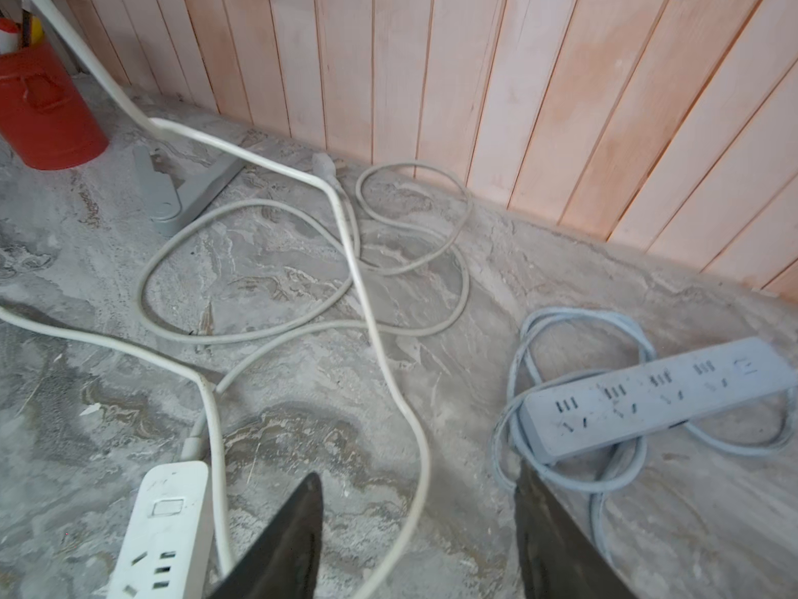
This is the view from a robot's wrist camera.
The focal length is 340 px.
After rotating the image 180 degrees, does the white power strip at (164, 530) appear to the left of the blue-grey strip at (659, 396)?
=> no
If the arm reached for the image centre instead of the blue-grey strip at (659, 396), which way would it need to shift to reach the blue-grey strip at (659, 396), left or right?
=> right
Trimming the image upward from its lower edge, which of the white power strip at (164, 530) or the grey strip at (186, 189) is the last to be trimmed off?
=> the grey strip
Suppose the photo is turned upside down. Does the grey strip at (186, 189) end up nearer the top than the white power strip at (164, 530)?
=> no
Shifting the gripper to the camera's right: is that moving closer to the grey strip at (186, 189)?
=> no
